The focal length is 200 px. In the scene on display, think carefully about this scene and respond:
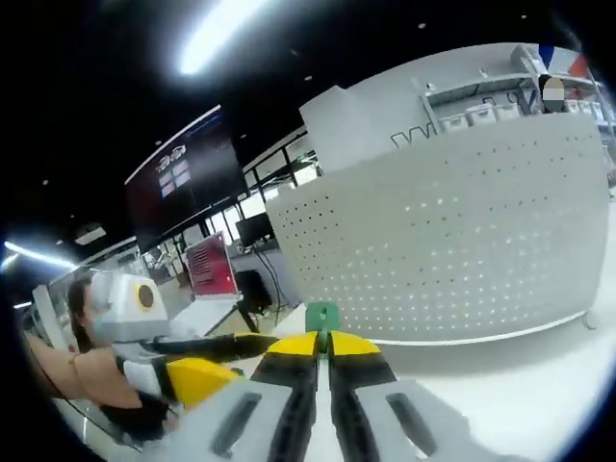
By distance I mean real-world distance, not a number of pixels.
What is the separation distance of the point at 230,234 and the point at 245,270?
3.058m

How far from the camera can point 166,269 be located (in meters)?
3.489

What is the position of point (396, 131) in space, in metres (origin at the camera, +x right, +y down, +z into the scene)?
(0.985, -1.367, 2.279)

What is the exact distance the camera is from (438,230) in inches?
10.45

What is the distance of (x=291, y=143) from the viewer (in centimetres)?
384.8

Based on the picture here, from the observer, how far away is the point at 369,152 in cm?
254.6

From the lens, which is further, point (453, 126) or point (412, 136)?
point (412, 136)

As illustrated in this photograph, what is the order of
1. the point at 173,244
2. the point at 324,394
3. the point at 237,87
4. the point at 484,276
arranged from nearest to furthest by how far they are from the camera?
the point at 484,276 → the point at 324,394 → the point at 237,87 → the point at 173,244

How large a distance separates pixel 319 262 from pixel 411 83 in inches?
110.24

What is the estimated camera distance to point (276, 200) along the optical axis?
42.2cm

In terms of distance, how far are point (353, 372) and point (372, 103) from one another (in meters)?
2.981

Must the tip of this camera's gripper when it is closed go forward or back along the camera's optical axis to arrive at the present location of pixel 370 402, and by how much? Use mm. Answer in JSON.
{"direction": "back", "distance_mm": 82}

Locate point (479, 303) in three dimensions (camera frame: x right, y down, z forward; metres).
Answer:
(0.269, 0.114, 0.253)

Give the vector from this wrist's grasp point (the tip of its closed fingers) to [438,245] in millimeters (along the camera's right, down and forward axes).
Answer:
(167, -40, 144)

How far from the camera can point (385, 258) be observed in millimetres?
330

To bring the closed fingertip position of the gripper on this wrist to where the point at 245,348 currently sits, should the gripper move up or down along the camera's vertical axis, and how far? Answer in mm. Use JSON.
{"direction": "down", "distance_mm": 65}

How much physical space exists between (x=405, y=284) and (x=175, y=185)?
75.0 cm

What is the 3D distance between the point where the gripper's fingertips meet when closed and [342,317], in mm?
333

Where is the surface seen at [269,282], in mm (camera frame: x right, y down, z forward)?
(-662, 598, 2520)

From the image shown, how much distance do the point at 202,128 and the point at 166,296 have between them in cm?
378.2

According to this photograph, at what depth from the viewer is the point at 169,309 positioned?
2.879 meters

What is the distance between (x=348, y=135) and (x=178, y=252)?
12.631 feet

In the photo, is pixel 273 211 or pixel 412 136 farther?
pixel 412 136

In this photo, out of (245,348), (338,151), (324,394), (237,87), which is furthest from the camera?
(338,151)

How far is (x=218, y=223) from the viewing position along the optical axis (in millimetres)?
5418

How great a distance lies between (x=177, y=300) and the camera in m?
3.106

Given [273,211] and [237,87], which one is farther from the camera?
[237,87]
